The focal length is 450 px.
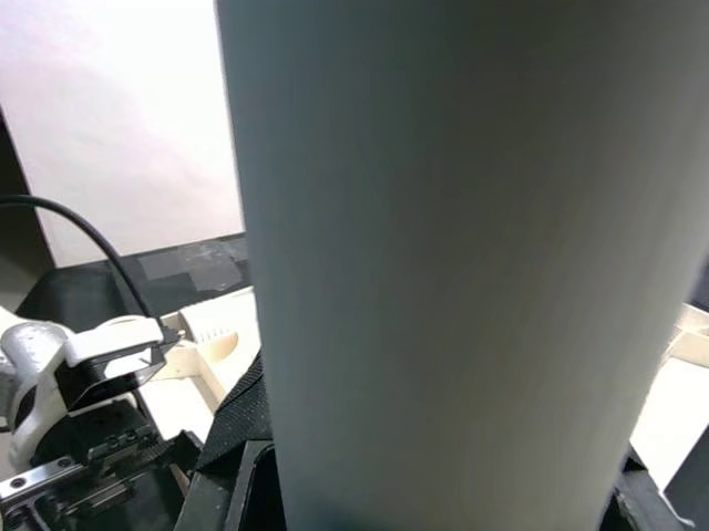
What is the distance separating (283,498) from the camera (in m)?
0.063

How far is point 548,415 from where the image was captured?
0.164 feet

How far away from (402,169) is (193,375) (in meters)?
0.373

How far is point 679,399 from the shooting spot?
1.196ft

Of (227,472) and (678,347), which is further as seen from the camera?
(678,347)

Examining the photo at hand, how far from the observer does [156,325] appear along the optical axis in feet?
0.776

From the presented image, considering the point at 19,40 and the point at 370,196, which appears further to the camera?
the point at 19,40

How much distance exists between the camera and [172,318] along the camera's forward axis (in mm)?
378

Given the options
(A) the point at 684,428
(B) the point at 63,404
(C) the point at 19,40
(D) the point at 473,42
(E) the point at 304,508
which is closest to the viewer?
(D) the point at 473,42

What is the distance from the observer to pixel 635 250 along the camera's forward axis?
43mm

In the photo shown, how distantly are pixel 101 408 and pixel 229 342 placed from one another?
145 millimetres

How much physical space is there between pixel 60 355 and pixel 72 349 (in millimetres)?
13

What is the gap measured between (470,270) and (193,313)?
1.214ft

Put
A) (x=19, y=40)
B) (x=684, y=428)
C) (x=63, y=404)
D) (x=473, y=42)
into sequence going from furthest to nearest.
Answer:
(x=19, y=40) → (x=684, y=428) → (x=63, y=404) → (x=473, y=42)

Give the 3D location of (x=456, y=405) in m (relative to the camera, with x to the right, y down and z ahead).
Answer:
(0.012, 0.016, 0.050)

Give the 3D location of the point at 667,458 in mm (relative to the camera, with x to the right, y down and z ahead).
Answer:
(224, 142, 317)

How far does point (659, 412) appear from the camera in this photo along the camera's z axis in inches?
13.89

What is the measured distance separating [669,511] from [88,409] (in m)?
0.255

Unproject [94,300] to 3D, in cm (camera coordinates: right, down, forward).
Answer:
(-28.3, 4.4, 48.5)

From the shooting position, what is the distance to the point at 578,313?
0.045m

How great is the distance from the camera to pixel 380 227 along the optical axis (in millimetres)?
43

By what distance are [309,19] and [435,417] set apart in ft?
0.141

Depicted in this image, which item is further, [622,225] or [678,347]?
[678,347]
